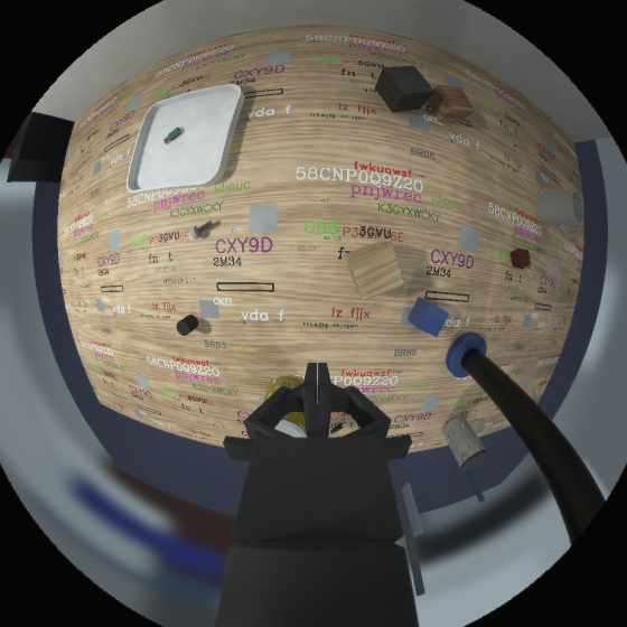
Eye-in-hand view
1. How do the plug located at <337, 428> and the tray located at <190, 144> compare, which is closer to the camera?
tray
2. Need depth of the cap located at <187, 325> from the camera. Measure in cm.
29.7
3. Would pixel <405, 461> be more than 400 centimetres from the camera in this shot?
No
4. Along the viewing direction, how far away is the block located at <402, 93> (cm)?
16.1
